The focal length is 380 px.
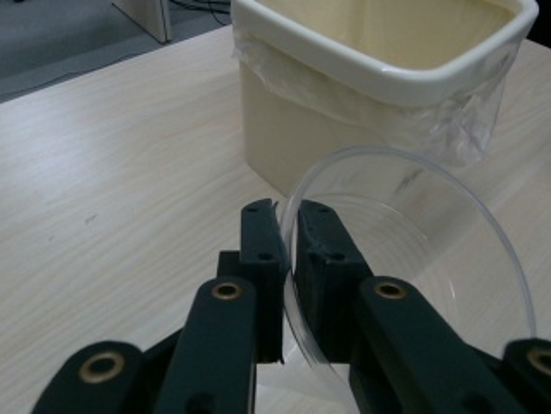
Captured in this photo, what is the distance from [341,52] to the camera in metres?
0.20

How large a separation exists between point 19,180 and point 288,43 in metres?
0.26

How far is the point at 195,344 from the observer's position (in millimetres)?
58

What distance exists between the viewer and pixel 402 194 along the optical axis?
0.18 meters

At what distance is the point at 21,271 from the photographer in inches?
10.40

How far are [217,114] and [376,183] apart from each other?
0.25 metres

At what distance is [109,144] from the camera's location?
355 mm

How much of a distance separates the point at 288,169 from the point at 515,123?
0.942ft

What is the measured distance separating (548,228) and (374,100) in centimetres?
23.4

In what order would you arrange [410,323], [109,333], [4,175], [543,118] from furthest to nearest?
[543,118] > [4,175] > [109,333] > [410,323]

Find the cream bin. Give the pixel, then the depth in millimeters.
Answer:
(383, 78), 190 millimeters

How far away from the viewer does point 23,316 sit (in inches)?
9.62

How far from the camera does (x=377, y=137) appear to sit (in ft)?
0.72

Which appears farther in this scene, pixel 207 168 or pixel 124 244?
pixel 207 168

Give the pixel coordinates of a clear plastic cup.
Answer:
(408, 259)

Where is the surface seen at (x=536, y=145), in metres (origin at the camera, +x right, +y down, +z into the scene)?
(0.271, -0.064, 0.400)

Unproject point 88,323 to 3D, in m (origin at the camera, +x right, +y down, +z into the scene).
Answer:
(-0.127, 0.079, 0.246)

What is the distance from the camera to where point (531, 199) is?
0.35m

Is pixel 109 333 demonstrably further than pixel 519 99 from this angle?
No
